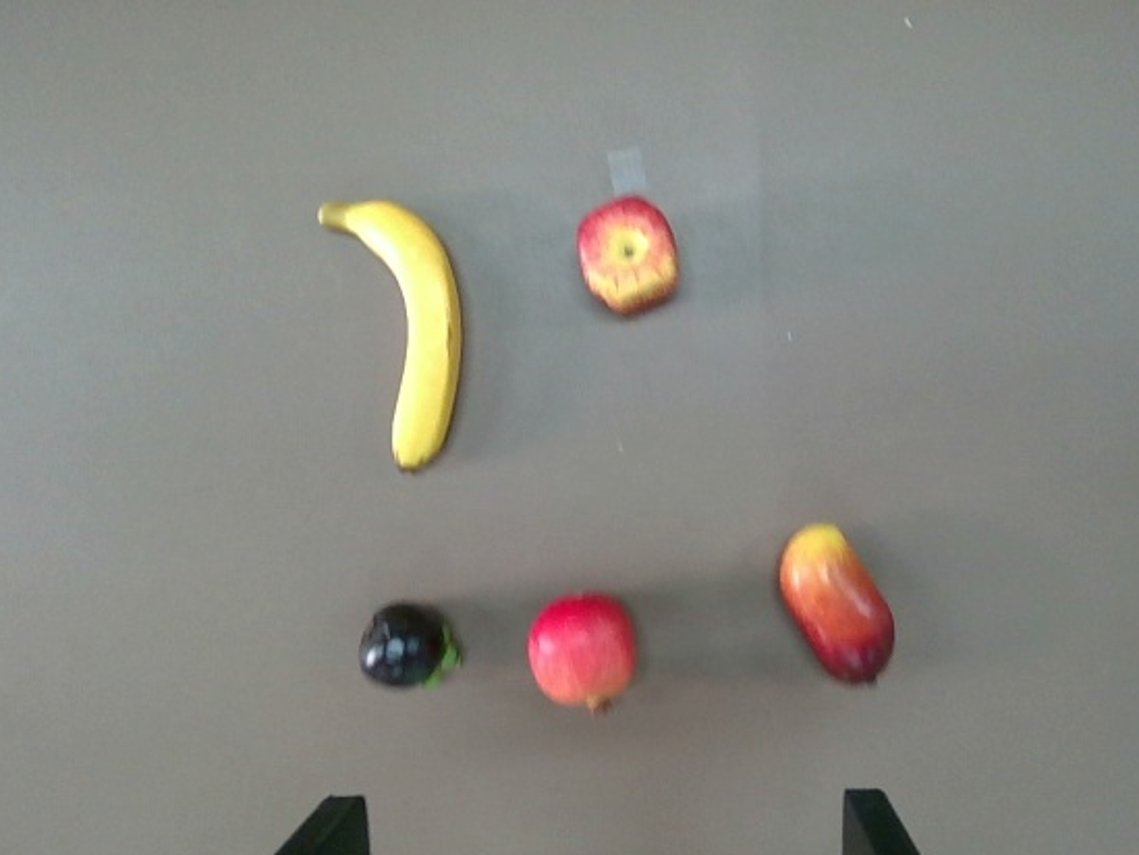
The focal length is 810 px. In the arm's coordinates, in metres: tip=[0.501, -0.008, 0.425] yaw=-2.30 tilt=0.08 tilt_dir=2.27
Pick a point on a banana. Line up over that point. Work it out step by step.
Banana: pixel (415, 324)
Where the gripper would land: (655, 490)
Gap right in the picture ≈ -0.157 m
Gap up in the picture ≈ 0.122 m
Picture right, in the arm's axes = (cos(yaw), sin(yaw)) = (cos(-2.30), sin(-2.30)) = (-0.666, -0.746)
Picture up, in the arm's axes = (-sin(yaw), cos(yaw)) = (0.746, -0.666)
Move = gap right × picture right + gap up × picture up = -0.157 × (-0.666, -0.746) + 0.122 × (0.746, -0.666) = (0.196, 0.036) m
Target = tip + move = (0.501, -0.008) + (0.196, 0.036) = (0.697, 0.028) m
Length of the move = √(0.196² + 0.036²) = 0.199 m
Lined up before moving (within 0.02 m)? 0.199 ≥ 0.02, so no
